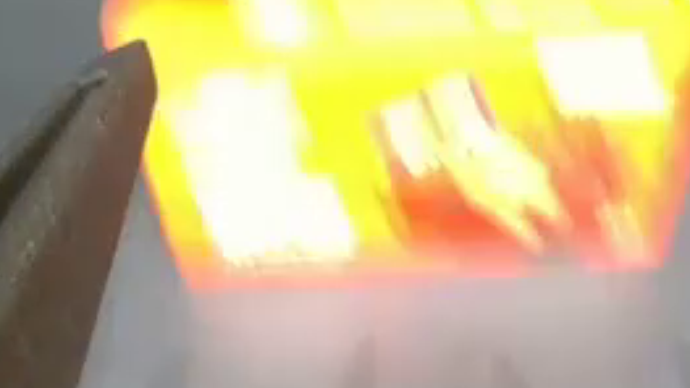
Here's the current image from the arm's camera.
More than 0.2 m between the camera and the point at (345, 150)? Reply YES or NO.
YES

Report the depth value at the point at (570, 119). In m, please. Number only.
0.282

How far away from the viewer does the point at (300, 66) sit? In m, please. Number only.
0.271

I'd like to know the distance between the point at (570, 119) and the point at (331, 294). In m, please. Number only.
0.107

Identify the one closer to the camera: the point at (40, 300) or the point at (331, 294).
point at (40, 300)

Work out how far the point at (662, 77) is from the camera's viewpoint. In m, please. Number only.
0.267

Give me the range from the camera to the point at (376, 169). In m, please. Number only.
0.301

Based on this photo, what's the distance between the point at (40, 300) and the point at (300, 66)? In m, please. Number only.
0.187

